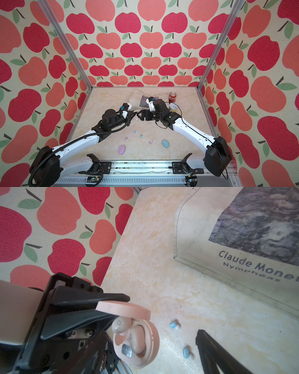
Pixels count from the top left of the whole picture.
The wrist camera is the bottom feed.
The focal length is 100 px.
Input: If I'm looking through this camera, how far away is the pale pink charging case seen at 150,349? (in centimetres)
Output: about 9.0 cm
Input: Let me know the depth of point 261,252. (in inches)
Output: about 6.6 in
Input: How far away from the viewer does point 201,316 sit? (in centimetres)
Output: about 25.7 cm
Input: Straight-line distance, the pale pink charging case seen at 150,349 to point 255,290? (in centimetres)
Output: about 24.4 cm
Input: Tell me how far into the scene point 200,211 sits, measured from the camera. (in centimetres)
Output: about 22.2 cm
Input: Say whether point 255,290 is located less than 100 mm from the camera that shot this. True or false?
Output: false
